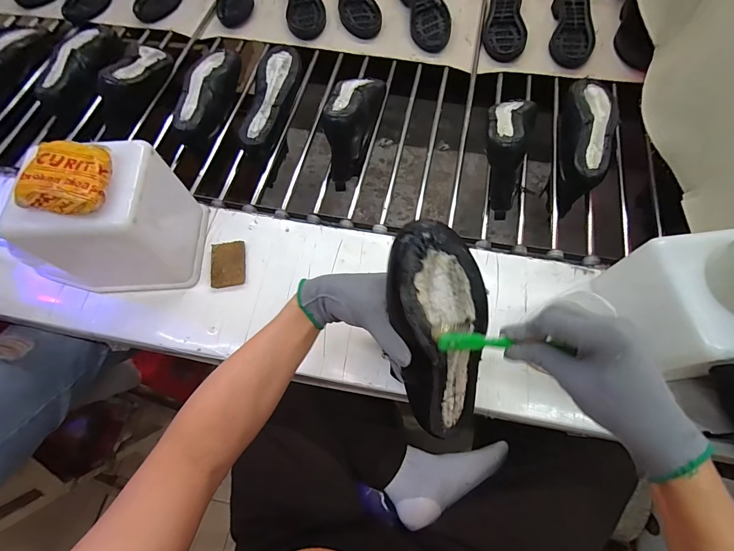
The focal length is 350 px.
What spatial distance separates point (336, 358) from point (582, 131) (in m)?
0.568

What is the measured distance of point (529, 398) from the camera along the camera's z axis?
45.8cm

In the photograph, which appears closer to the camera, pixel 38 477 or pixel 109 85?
pixel 109 85

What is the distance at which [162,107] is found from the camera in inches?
30.41

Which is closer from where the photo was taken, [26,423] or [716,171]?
[716,171]

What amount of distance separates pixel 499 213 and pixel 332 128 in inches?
12.63

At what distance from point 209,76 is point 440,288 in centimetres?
65.7

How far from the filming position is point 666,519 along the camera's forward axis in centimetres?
25.0

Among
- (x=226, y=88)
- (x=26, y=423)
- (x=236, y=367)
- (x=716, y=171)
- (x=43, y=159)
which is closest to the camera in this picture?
(x=236, y=367)

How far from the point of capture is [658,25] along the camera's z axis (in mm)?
658

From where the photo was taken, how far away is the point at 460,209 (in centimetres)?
79.8

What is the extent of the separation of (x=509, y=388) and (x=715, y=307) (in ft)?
0.747

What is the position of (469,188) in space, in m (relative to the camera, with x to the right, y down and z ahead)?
(0.240, -0.201, 0.826)

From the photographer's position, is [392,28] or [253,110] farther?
[392,28]

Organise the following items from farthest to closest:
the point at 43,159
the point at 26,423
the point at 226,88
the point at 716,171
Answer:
the point at 226,88, the point at 26,423, the point at 716,171, the point at 43,159

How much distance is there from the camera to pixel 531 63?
2.528ft

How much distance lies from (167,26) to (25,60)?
301 mm

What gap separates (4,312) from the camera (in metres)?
0.545

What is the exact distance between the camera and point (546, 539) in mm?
502

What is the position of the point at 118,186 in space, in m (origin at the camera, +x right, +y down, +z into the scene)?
(-0.288, -0.103, 0.414)

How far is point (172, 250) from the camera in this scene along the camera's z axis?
1.593ft

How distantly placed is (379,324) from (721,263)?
344 mm

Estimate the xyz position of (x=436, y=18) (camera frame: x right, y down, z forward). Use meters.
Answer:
(0.155, -0.571, 0.795)
